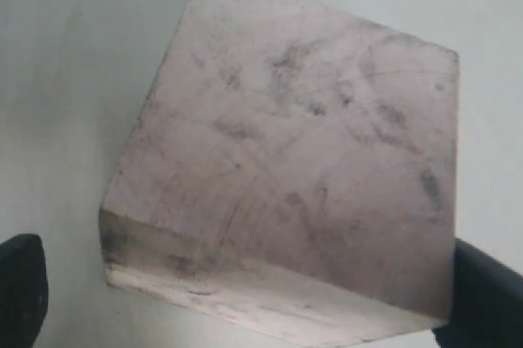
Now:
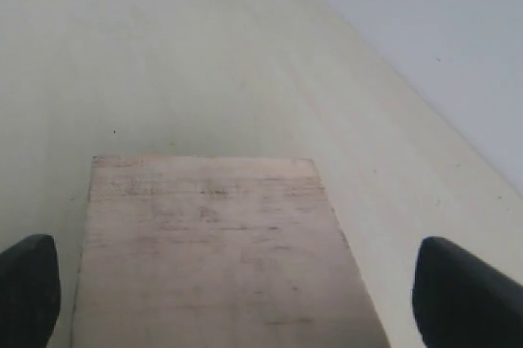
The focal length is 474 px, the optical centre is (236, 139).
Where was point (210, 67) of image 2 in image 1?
out of view
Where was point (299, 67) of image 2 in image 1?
out of view
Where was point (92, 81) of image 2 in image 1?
out of view
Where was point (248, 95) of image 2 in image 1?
out of view
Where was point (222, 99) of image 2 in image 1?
out of view
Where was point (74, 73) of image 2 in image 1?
out of view
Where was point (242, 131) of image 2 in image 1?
out of view
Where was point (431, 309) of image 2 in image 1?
on the gripper
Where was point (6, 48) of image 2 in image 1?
out of view
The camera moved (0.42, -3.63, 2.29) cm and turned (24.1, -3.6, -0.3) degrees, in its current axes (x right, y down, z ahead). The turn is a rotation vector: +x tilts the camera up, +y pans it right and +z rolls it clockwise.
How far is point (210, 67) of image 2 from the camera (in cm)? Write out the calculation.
Same point in image 1: out of view, so can't triangulate
Depth ≈ 36.0 cm
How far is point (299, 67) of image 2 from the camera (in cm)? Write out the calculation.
Same point in image 1: out of view, so can't triangulate
Depth ≈ 38.1 cm
